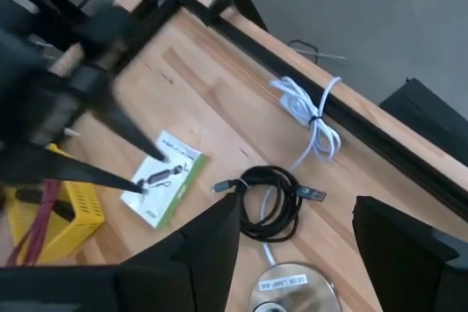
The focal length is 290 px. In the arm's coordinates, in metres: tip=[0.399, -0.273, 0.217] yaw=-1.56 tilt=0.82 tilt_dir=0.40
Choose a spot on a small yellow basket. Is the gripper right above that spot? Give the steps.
Small yellow basket: pixel (68, 234)
Going straight down, the gripper lands at: (362, 247)
Gap right in the picture ≈ -0.387 m
Gap up in the picture ≈ 0.020 m
Picture right, in the arm's axes = (cos(yaw), sin(yaw)) = (cos(-1.56), sin(-1.56)) = (0.011, -1.000)
Picture up, in the arm's axes = (-sin(yaw), cos(yaw)) = (1.000, 0.011)
Move = gap right × picture right + gap up × picture up = -0.387 × (0.011, -1.000) + 0.020 × (1.000, 0.011) = (0.016, 0.387) m
Goal = tip + move = (0.399, -0.273) + (0.016, 0.387) = (0.415, 0.114) m
Distance to move = √(0.016² + 0.387²) = 0.387 m
Lined up (within 0.02 m)? 0.387 ≥ 0.02, so no
